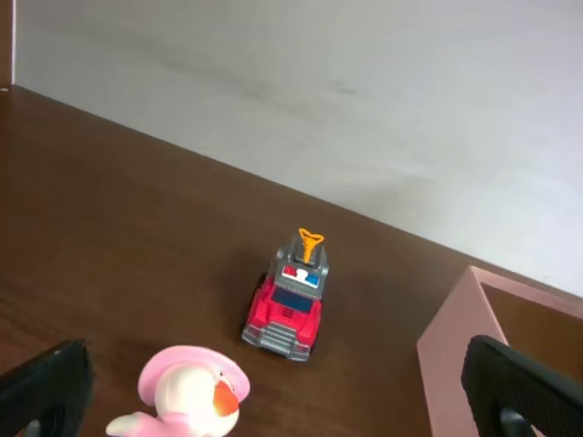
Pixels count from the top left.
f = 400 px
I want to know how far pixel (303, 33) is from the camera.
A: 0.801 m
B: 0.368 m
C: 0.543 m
C: 0.543 m
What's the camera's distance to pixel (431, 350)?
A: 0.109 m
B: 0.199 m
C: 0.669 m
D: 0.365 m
D: 0.365 m
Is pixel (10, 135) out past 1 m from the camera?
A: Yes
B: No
B: No
